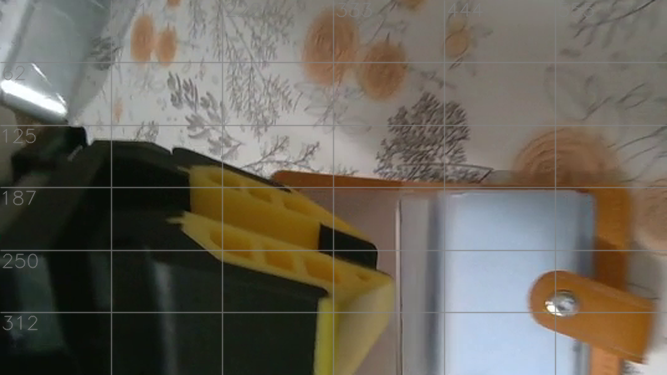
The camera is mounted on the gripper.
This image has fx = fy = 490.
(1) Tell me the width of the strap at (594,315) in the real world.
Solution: 2 cm.
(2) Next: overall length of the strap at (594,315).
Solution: 4 cm.
